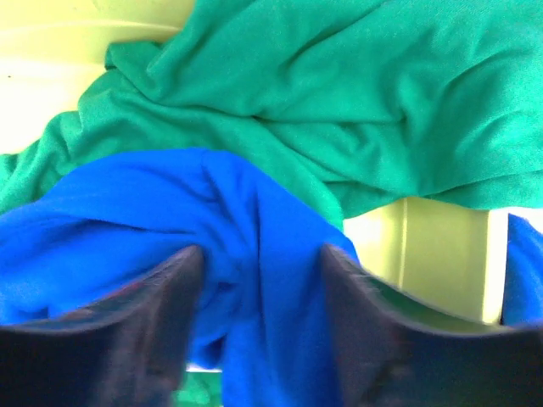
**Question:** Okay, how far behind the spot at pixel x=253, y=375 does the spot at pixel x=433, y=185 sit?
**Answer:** 3.7 cm

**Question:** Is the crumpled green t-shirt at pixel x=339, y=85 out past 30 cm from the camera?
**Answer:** No

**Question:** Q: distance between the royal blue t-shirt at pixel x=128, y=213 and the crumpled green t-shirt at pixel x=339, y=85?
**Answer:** 11.4 cm

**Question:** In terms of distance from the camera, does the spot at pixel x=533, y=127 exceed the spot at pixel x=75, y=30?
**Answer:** No

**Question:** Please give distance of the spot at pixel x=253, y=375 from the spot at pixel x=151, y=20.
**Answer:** 17.1 cm

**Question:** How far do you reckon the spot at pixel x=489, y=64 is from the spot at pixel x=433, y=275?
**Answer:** 11.3 cm

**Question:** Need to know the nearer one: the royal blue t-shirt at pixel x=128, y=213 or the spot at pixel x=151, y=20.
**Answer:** The royal blue t-shirt at pixel x=128, y=213

